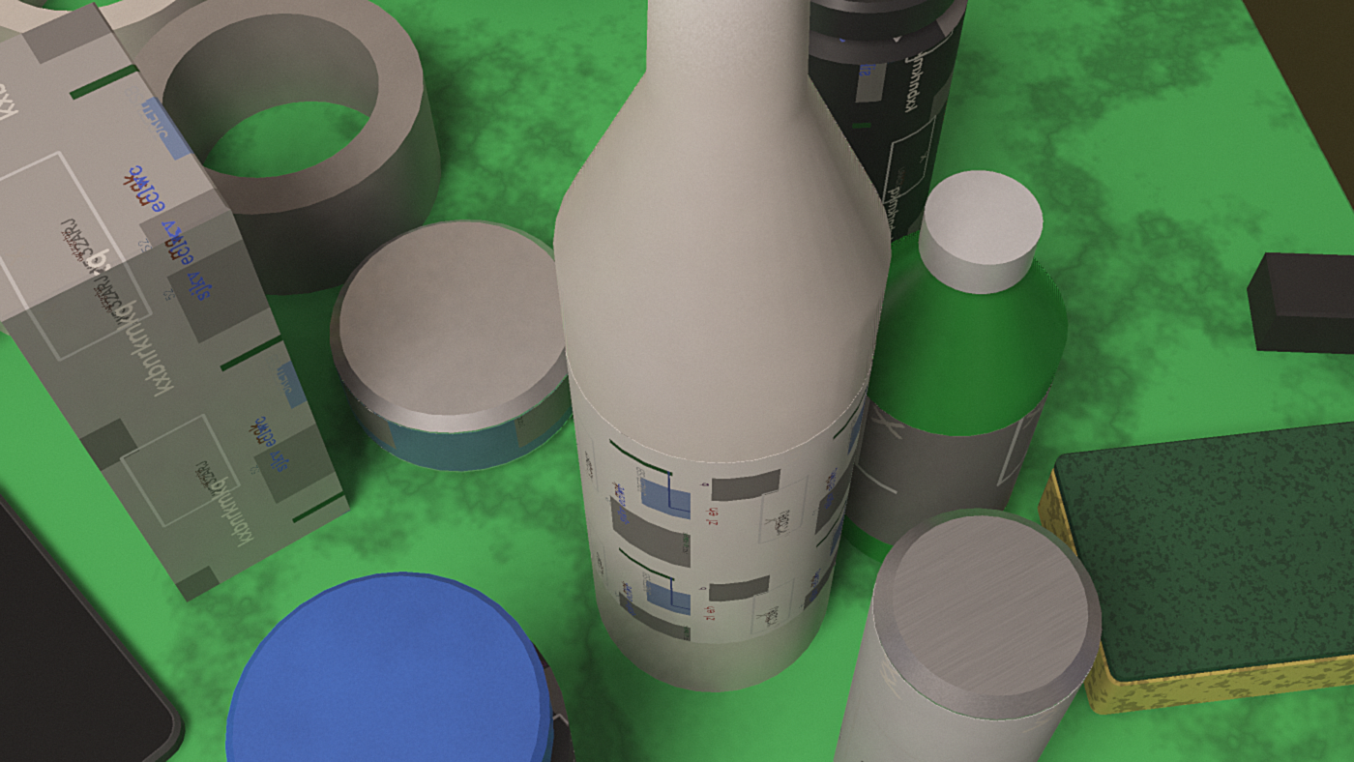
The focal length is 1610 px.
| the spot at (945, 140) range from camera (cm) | 61.6 |
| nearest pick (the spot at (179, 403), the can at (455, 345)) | spot at (179, 403) |
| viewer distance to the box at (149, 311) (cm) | 40.6 |
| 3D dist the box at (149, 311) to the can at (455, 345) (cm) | 13.6 |
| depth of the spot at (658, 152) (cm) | 31.8 |
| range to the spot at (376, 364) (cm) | 52.4 |
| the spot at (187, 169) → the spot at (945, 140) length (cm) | 31.4 |
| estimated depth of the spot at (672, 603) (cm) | 44.8 |
